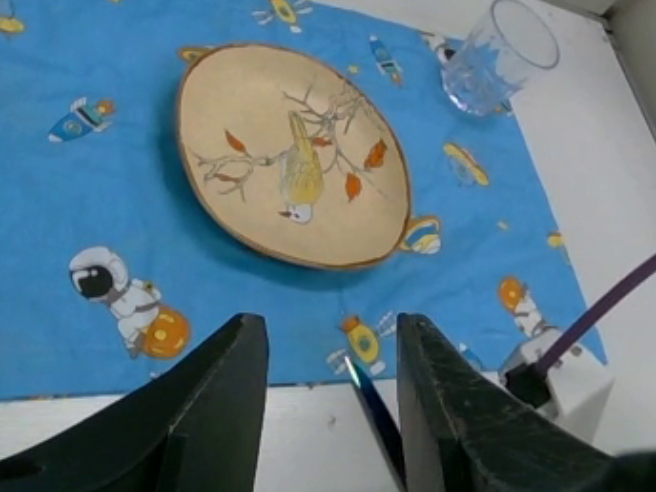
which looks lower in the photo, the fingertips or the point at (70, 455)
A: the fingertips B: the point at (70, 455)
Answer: B: the point at (70, 455)
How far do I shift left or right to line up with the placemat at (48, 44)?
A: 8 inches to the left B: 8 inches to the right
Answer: A: 8 inches to the left
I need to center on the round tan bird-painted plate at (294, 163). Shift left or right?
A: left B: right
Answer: A: left
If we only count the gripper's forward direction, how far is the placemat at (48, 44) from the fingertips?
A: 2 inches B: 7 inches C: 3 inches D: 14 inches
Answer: D: 14 inches
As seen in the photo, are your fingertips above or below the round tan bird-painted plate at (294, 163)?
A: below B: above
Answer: A: below
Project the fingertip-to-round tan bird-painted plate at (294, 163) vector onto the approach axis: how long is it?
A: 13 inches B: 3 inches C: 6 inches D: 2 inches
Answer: A: 13 inches
